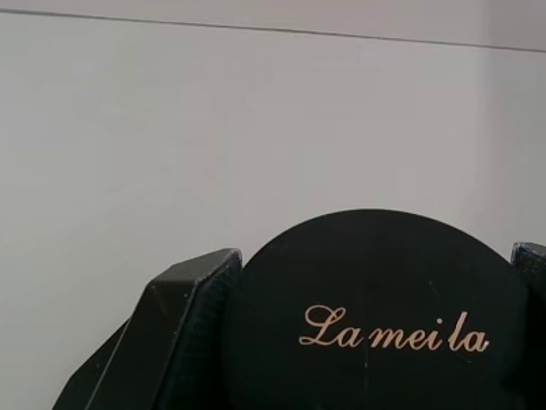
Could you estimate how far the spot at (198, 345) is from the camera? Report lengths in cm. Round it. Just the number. 7
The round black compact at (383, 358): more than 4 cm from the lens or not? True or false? True
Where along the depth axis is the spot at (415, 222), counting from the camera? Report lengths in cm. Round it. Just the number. 9
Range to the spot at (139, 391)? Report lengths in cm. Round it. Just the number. 6
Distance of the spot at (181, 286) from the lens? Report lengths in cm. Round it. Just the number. 7
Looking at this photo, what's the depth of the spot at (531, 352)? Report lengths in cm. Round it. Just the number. 7
